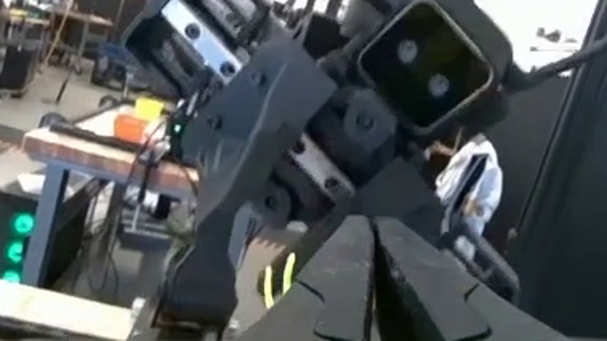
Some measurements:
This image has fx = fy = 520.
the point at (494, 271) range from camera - 20.0cm
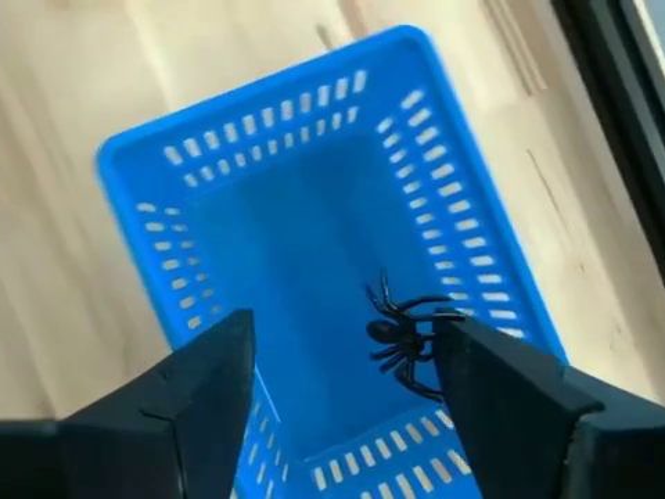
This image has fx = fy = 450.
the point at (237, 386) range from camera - 8.5cm
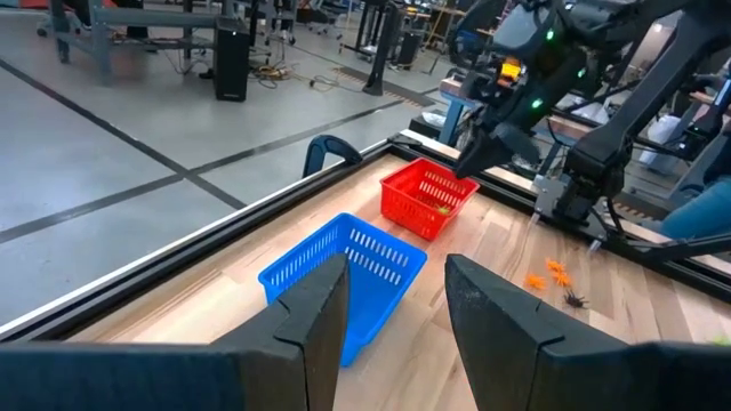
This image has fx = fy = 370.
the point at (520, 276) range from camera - 51.7cm
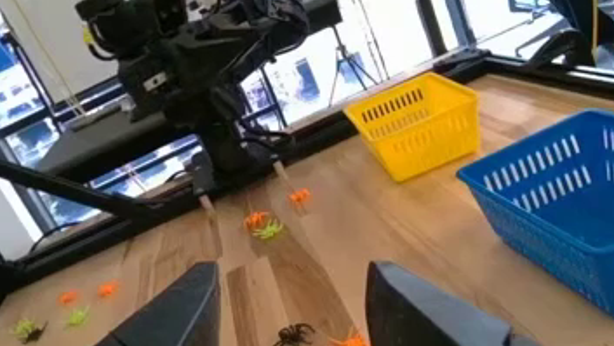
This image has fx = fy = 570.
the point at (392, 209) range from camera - 54.2cm
